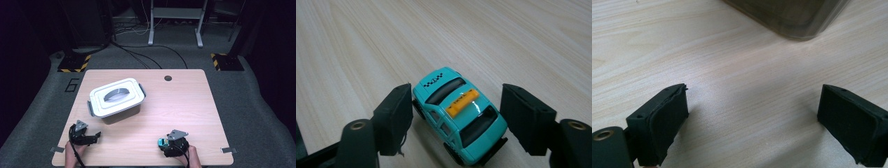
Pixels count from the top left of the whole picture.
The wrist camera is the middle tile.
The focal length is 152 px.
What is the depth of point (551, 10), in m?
0.172
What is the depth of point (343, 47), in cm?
14.8
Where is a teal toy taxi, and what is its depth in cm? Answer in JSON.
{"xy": [460, 105], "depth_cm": 8.9}
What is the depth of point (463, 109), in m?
0.088
